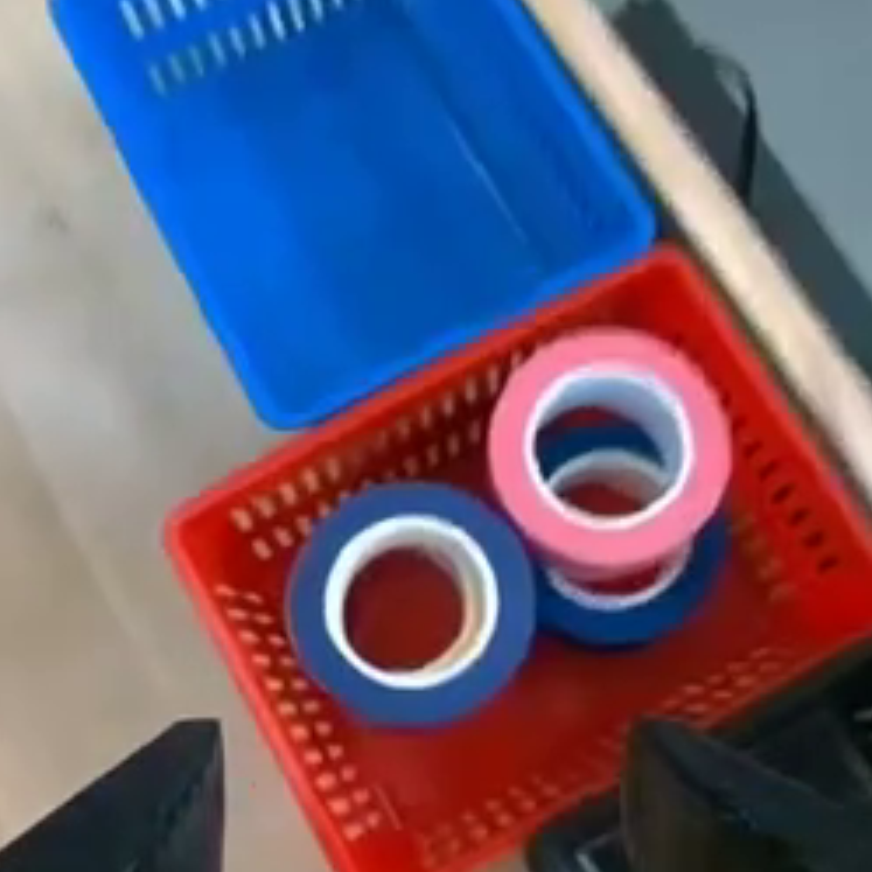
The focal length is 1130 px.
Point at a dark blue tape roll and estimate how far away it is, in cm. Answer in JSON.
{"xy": [386, 705], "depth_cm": 28.0}
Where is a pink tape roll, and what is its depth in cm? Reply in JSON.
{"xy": [604, 369], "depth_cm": 28.9}
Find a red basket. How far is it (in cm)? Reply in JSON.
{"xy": [425, 800], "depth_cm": 32.2}
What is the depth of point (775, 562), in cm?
31.1
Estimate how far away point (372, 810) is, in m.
0.31
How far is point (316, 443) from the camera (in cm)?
28.8
